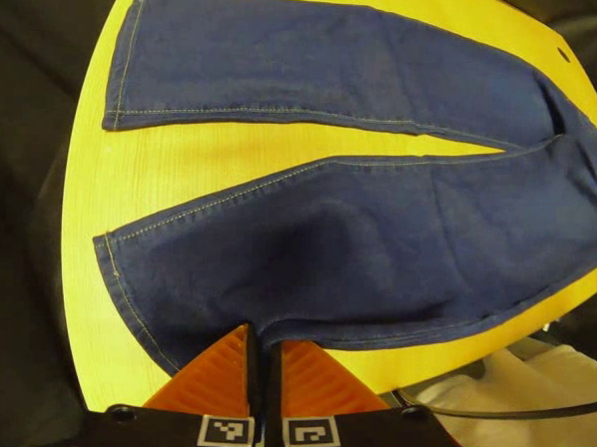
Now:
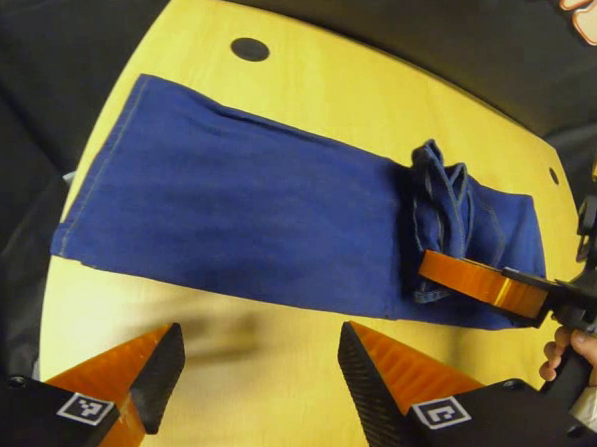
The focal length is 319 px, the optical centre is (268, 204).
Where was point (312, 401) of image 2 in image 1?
hidden
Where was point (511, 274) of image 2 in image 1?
moved
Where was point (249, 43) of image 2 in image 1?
out of view
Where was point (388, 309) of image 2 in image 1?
hidden
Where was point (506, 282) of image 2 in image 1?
moved
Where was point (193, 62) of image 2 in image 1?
out of view
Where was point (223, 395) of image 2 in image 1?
hidden
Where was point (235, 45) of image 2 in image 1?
out of view
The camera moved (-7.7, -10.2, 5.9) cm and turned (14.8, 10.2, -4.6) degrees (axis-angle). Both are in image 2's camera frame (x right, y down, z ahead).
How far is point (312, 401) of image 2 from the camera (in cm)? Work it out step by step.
Same point in image 1: hidden, so can't triangulate
Depth: about 23.2 cm
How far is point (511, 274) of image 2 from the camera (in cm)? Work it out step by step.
Same point in image 1: it moved, so can't triangulate
Depth: about 18.7 cm
